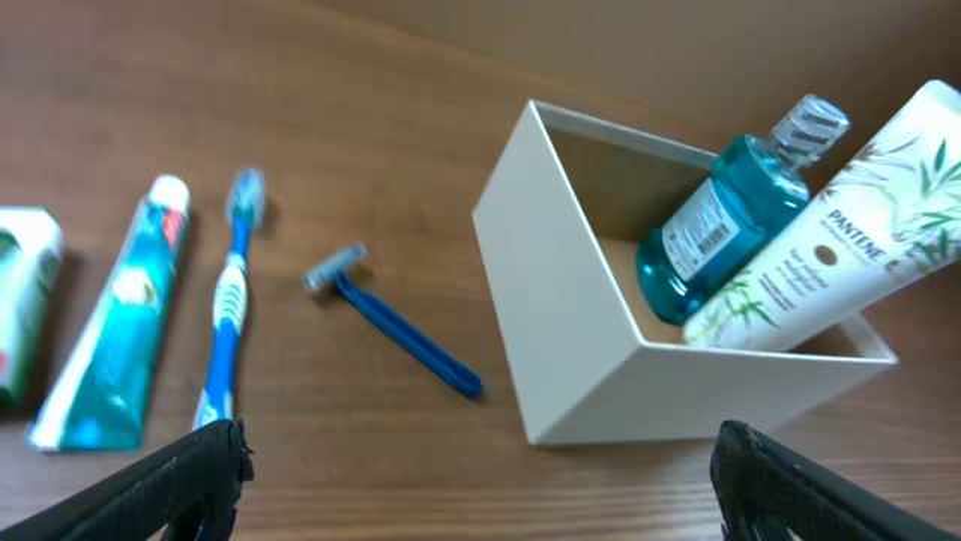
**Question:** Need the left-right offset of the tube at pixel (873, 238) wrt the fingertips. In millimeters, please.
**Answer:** 197 mm to the right

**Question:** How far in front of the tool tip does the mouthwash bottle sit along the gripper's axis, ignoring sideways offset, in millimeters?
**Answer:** Approx. 232 mm

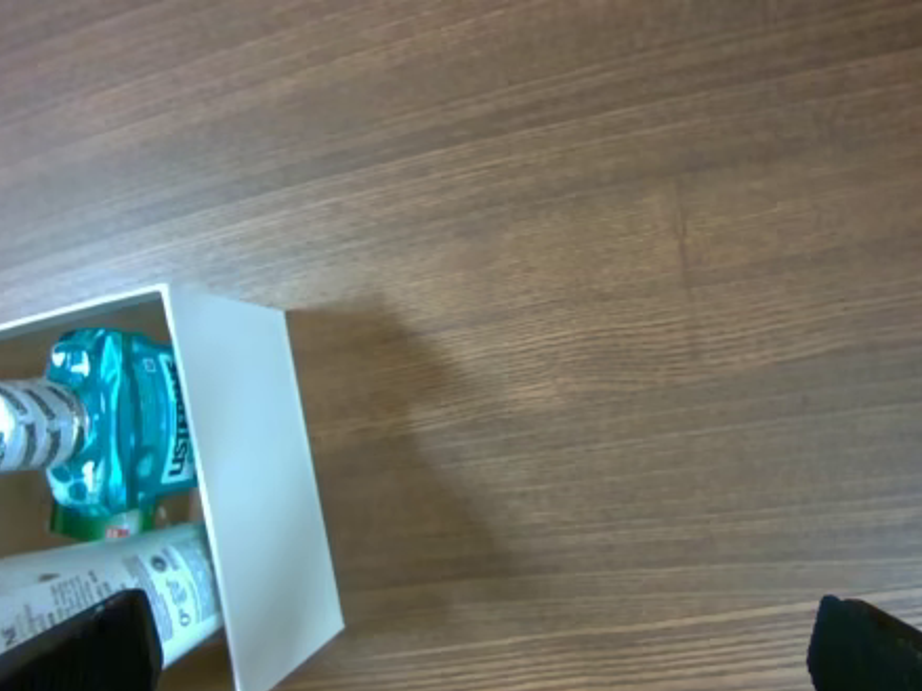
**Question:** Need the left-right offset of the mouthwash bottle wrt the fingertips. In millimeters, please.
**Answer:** 156 mm to the left

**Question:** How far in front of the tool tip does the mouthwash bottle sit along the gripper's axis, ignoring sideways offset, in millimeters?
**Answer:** Approx. 149 mm

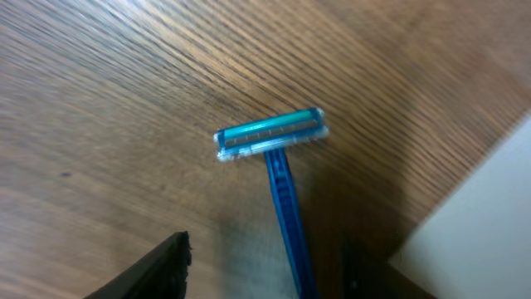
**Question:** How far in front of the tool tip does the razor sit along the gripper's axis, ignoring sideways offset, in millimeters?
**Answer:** Approx. 36 mm

